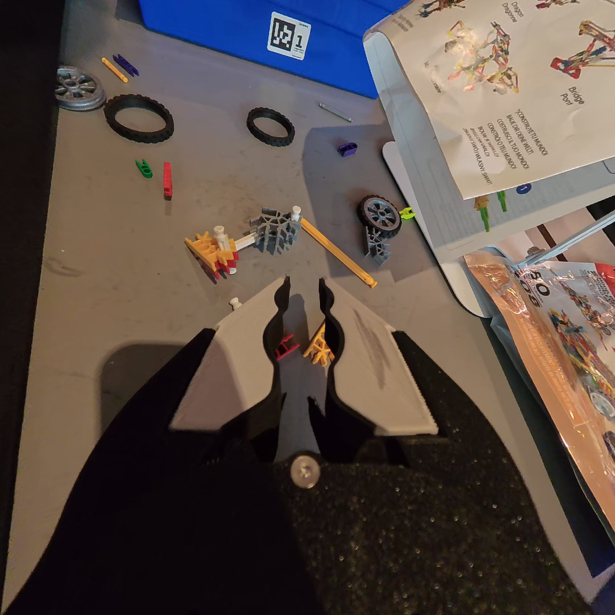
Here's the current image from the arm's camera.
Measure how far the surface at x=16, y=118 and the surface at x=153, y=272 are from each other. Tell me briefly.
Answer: That's roughly 11.5 centimetres.
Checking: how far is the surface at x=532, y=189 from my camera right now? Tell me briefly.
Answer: Around 15.1 centimetres.
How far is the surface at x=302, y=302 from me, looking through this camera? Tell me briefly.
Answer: Looks like 18.5 centimetres.
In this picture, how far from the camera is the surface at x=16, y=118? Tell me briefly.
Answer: Close to 14.9 centimetres.
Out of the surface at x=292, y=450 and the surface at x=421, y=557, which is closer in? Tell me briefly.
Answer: The surface at x=421, y=557, I think.
